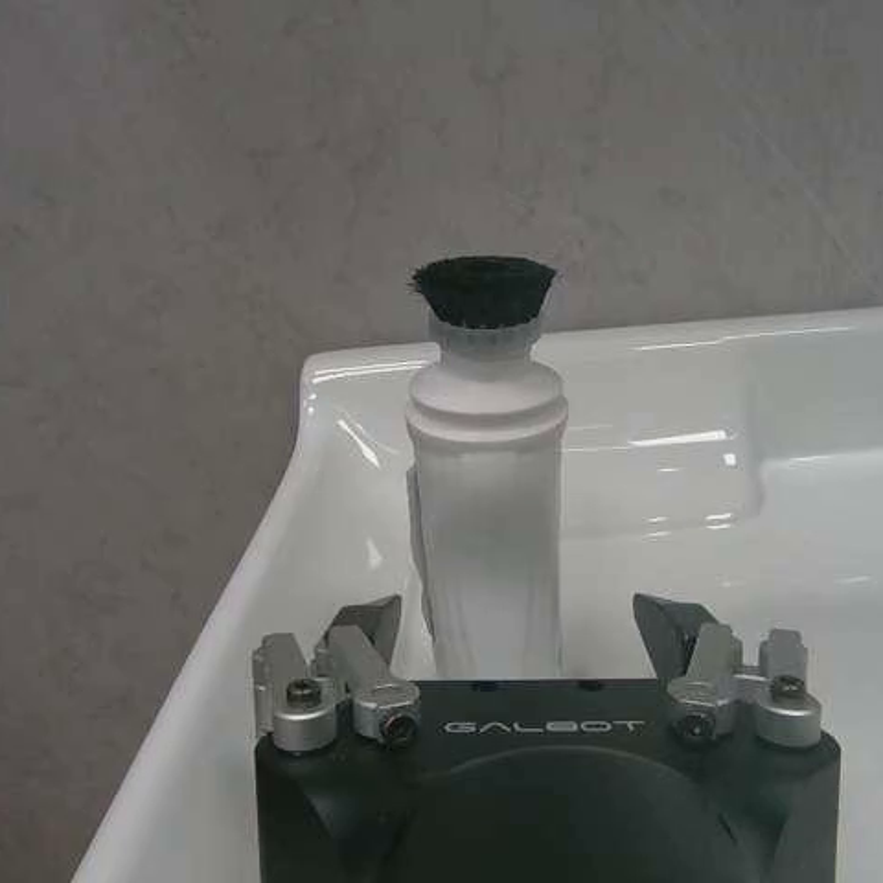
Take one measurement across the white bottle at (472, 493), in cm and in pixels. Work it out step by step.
Actual size ≈ 3.6 cm
Opposite edges: (411, 493), (558, 493)
Size in pixels = 558 - 411 = 147 px
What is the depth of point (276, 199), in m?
0.34
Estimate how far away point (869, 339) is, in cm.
34.9
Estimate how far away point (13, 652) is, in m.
0.48
